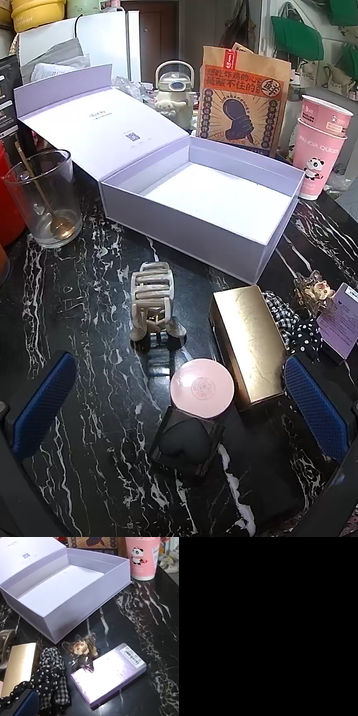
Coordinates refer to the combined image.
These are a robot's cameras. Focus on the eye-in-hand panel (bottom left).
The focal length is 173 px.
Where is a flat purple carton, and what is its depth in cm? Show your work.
Position in the image: (111, 673)
Edge pixels: (80, 692), (139, 657)
Apparent size = √((139 - 80)² + (692 - 657)²) = 69 px
Actual size ≈ 9.0 cm
Depth = focal length × actual size / apparent size = 173 × 9.0 / 69 = 22.6 cm
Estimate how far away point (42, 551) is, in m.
0.41
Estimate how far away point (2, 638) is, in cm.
25.6
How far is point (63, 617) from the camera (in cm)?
26.7
